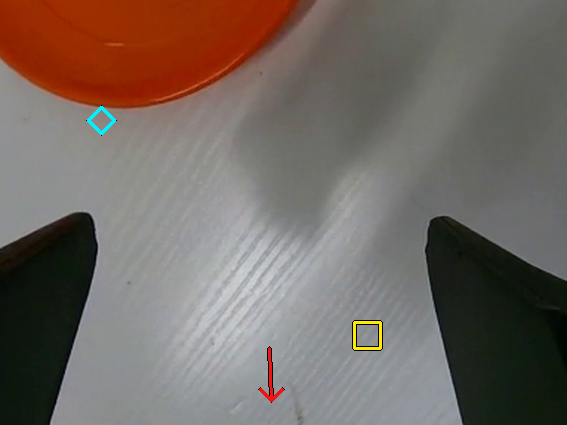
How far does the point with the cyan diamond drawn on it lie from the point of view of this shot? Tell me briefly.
0.217 m from the camera.
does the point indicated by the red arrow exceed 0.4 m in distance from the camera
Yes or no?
no
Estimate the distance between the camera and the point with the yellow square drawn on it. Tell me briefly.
That's 0.206 m.
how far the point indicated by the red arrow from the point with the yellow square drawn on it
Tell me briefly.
I get 0.046 m.
